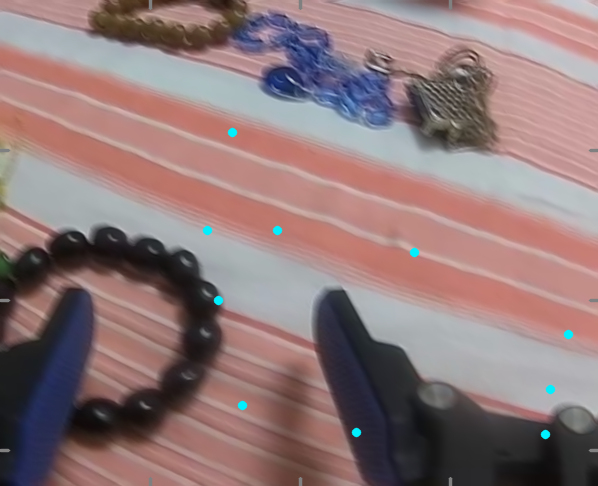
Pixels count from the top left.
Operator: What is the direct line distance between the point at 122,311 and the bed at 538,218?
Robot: 159mm
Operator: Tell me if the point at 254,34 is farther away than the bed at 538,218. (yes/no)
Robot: yes
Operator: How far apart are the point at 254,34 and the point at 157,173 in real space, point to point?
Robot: 100mm
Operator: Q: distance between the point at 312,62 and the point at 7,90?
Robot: 146mm
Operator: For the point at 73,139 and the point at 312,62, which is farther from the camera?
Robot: the point at 312,62
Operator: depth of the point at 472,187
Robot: 191mm
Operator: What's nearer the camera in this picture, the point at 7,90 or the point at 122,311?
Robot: the point at 122,311
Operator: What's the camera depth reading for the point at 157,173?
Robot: 180mm
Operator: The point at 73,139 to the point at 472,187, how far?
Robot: 163mm
